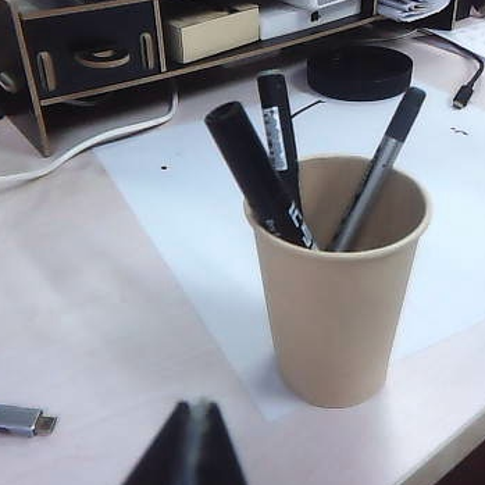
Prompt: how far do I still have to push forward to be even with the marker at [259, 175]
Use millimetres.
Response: ~138 millimetres

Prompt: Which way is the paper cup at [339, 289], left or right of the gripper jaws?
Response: right

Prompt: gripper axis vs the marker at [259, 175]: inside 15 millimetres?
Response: no

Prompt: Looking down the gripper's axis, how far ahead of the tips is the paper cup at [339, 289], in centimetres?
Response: ~11.9 centimetres

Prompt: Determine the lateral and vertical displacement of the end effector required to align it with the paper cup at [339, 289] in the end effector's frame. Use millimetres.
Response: 37 millimetres to the right, 73 millimetres down

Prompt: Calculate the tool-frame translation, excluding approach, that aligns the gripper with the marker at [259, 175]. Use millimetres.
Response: 7 millimetres to the right, 35 millimetres down

